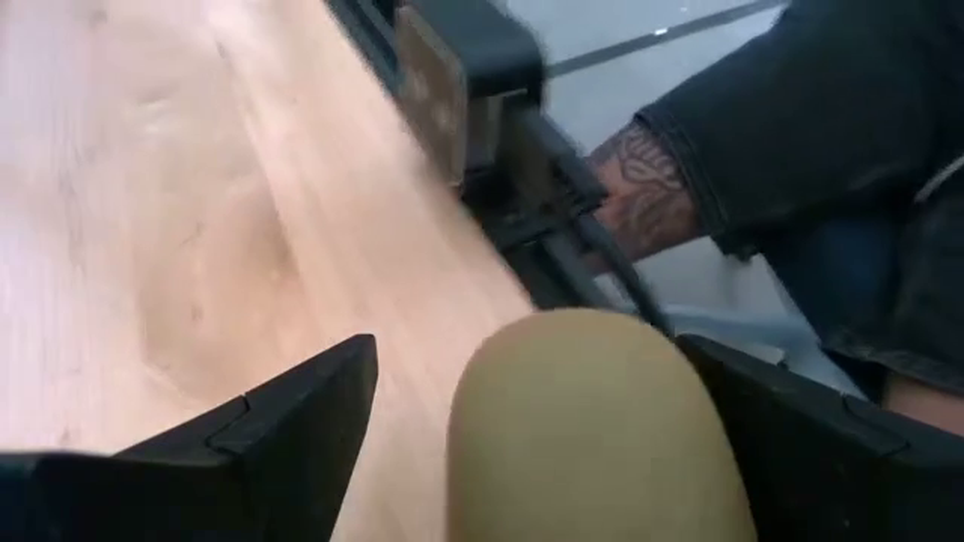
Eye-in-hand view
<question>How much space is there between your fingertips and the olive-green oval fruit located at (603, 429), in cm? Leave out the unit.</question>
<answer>3.5</answer>
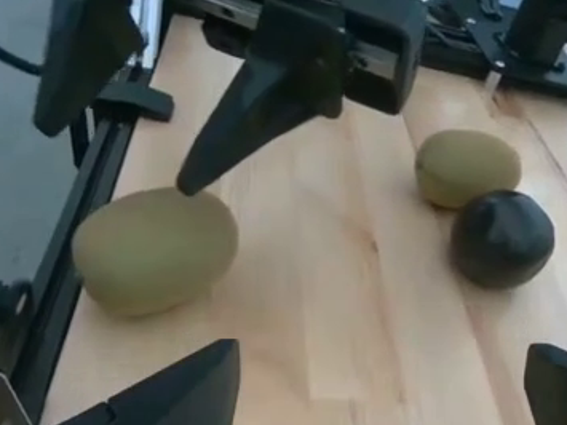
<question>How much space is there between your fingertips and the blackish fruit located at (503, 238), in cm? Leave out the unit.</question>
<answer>19.1</answer>
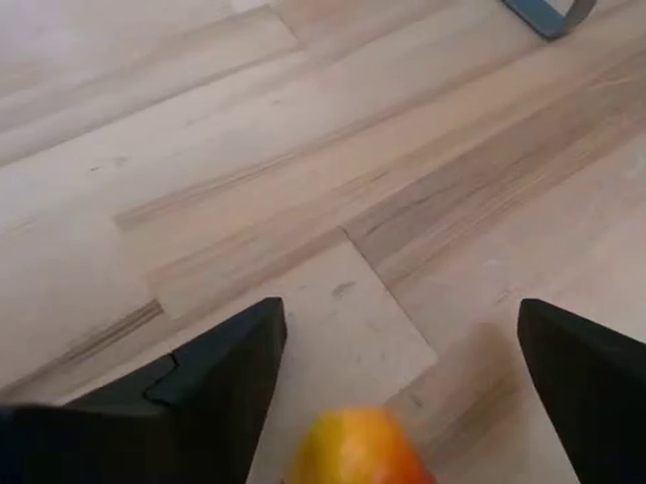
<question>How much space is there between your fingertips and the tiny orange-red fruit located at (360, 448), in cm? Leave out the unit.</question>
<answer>3.1</answer>
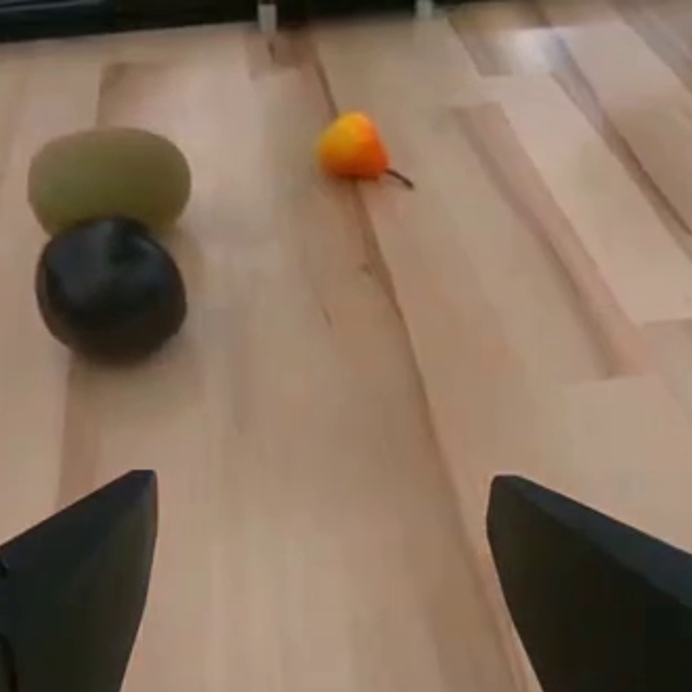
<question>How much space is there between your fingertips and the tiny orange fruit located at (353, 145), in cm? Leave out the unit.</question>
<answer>26.2</answer>
